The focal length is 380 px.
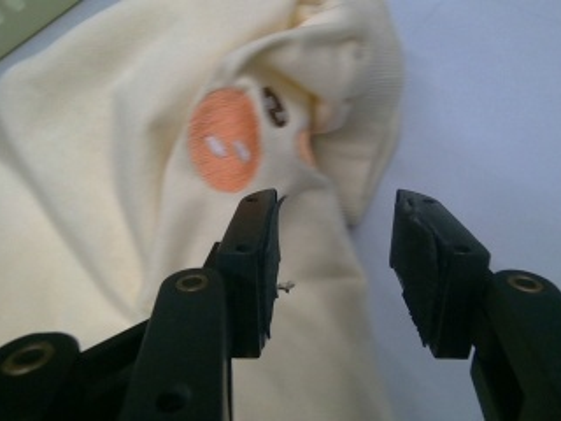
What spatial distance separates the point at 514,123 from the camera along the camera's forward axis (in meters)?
0.174

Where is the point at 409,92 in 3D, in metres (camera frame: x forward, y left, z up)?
(0.190, -0.066, 0.061)

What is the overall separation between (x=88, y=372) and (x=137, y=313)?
0.097 meters

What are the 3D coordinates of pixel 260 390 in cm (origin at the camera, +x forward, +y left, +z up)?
(12.8, 0.7, -6.0)

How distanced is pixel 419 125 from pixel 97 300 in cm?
16.7

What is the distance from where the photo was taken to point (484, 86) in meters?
0.185

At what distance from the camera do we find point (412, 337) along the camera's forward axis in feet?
0.474

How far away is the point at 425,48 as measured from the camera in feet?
0.656

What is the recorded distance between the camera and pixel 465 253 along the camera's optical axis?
0.227ft

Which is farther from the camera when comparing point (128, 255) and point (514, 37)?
point (514, 37)

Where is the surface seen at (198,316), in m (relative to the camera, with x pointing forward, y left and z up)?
(0.064, 0.013, -0.017)

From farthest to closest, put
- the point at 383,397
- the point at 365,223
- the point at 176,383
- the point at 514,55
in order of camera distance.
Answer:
the point at 514,55
the point at 365,223
the point at 383,397
the point at 176,383

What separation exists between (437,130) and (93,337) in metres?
0.175

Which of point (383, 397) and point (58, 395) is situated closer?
point (58, 395)

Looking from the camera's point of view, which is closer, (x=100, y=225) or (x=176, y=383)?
(x=176, y=383)

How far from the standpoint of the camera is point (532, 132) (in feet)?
0.560

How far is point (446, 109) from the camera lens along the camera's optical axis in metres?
0.183

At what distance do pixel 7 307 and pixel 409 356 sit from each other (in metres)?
0.169

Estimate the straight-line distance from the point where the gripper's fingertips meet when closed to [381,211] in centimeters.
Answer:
6.3

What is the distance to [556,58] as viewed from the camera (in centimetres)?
18.5

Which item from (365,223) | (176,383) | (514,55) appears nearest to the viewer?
(176,383)

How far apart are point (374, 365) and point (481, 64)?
160 millimetres

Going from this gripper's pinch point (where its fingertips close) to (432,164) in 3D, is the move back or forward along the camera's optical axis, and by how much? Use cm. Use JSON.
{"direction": "forward", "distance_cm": 6.1}

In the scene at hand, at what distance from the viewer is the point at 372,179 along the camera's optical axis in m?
0.171

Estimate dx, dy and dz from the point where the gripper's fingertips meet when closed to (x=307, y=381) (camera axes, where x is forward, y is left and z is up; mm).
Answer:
(15, 7, -51)

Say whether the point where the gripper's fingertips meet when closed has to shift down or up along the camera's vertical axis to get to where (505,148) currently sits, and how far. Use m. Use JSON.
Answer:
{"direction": "up", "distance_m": 0.035}

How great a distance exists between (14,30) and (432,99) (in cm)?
24.2
